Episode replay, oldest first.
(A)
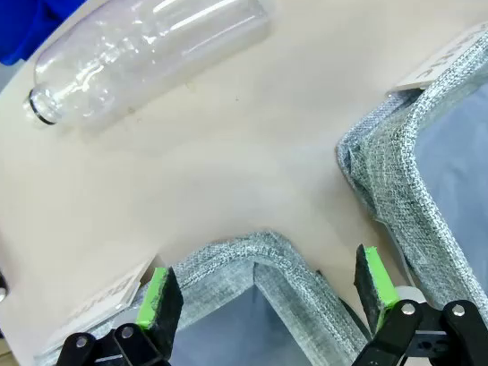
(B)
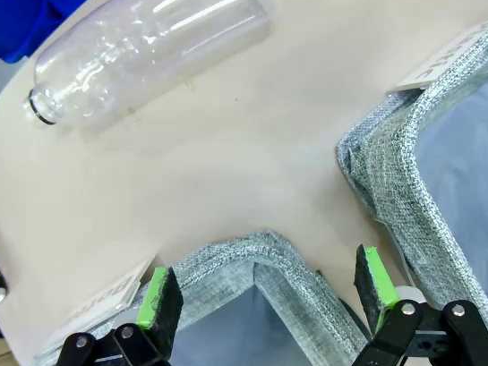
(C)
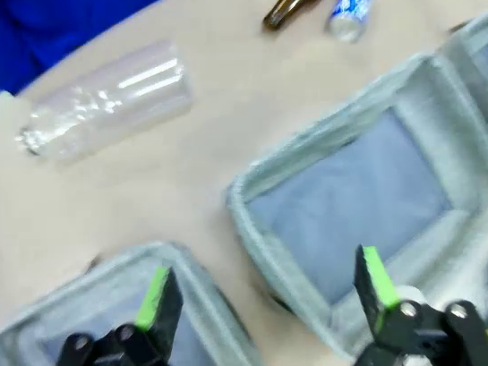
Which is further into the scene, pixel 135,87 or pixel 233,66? Pixel 233,66, I'd say.
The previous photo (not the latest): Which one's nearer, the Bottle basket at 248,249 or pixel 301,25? The Bottle basket at 248,249.
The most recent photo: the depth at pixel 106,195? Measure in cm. It's about 37.9 centimeters away.
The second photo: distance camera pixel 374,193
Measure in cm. Its depth is about 17.5 centimeters.
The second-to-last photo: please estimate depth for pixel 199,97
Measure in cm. It's roughly 27.0 centimeters from the lens.
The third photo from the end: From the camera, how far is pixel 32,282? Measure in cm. 29.1 centimeters.
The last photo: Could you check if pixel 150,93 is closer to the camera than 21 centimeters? No.
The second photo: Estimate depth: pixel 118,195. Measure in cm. Approximately 27.7 centimeters.
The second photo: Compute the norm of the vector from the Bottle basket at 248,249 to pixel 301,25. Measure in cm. They're about 19.9 centimeters apart.
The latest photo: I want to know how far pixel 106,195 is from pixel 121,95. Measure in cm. Estimated: 12.4 centimeters.
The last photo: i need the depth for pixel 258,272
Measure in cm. Looks like 36.5 centimeters.
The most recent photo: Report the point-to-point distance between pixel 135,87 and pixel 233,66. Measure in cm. ~13.7 centimeters
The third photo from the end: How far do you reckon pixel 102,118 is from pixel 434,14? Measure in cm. Approximately 33.1 centimeters.
